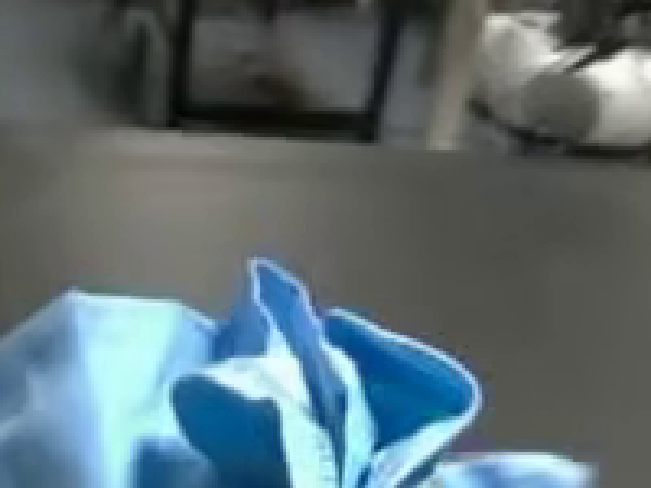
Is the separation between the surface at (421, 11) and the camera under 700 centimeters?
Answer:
Yes
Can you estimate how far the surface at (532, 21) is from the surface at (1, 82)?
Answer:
146.1 centimeters
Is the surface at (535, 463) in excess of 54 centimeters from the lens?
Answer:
No
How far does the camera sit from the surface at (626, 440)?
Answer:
45.2 centimeters
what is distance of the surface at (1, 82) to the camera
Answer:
265.9 centimeters
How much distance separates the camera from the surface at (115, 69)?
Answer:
289.7 centimeters
